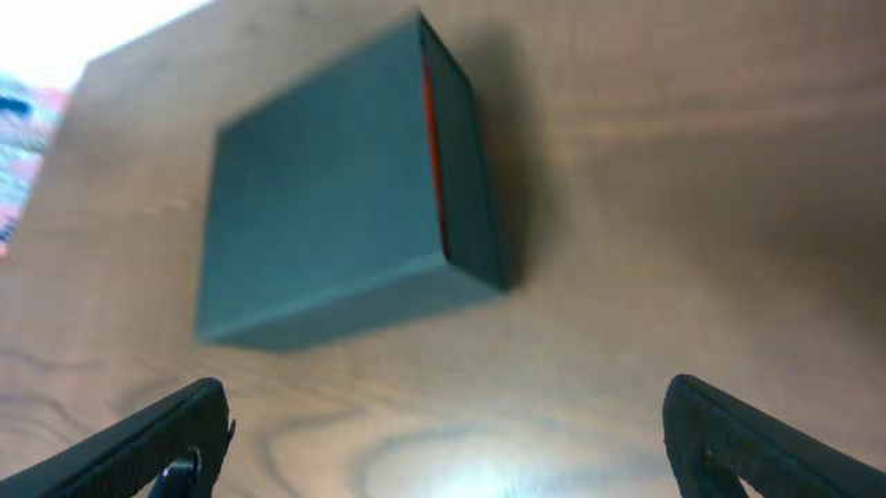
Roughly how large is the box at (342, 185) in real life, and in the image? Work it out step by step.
Real size: about 20.8 cm
Edges: (207, 220), (481, 150)
Size in pixels = sqrt((481 - 207)^2 + (220 - 150)^2) = 283 px
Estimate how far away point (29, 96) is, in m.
0.965
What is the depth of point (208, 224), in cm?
33.3
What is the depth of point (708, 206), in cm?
24.9
